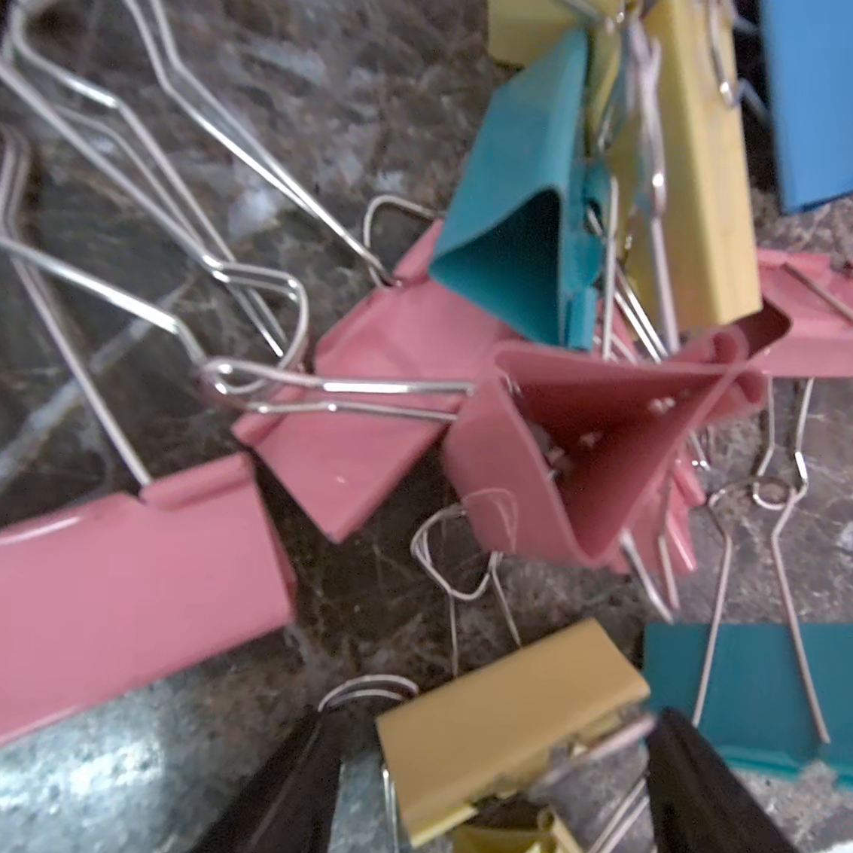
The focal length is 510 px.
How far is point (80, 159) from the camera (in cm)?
7.7
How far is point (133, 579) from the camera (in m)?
0.07
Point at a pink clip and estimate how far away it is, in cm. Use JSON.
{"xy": [415, 333], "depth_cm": 8.3}
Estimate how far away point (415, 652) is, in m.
0.10
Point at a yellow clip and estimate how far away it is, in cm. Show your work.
Position in the image: (470, 741)
Edge pixels: (395, 783), (631, 664)
Span in pixels = sqrt((631 - 395)^2 + (783 - 664)^2) = 264 px
Actual span ≈ 4.7 cm
Distance = focal length * actual span / span in pixels = 510 * 4.7 / 264 = 9.1 cm
